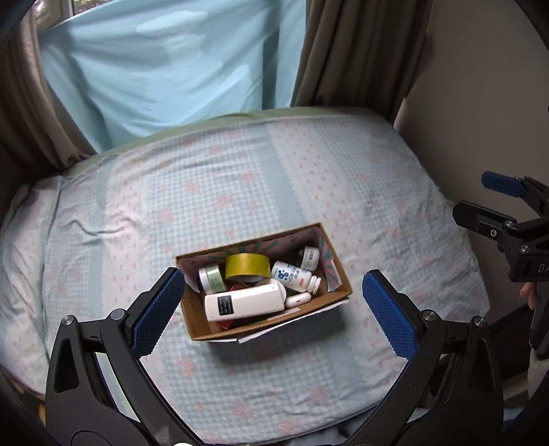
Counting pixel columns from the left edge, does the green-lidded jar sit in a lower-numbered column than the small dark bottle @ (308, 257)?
yes
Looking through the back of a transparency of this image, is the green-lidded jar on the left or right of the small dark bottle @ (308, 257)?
right
